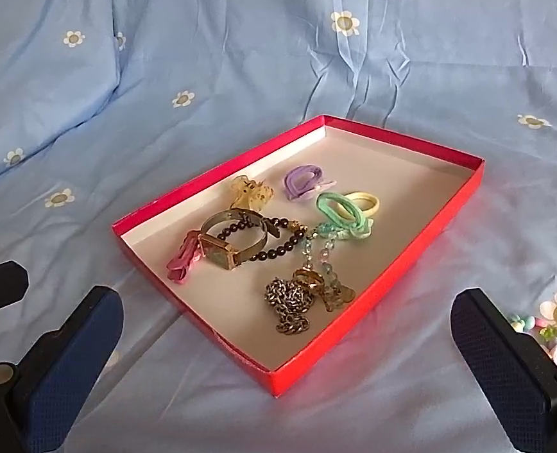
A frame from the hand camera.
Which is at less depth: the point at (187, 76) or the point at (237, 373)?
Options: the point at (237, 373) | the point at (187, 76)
the point at (237, 373)
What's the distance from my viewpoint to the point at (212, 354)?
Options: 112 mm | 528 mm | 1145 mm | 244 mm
244 mm
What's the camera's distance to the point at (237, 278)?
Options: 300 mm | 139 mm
300 mm
